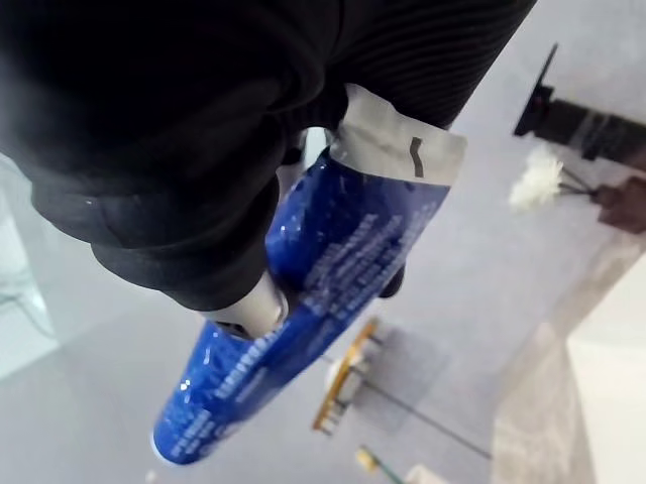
distance between the surface at [492, 394] and the tube at [304, 303] (centimeters): 62
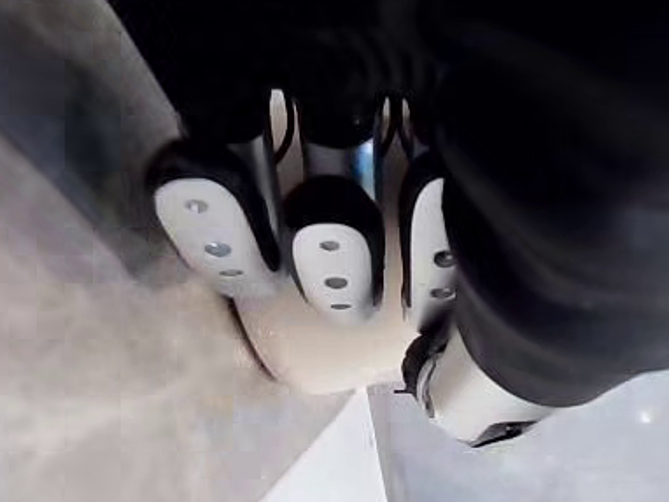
distance between the surface at [426, 340] and the surface at [123, 277] (centimeters): 7
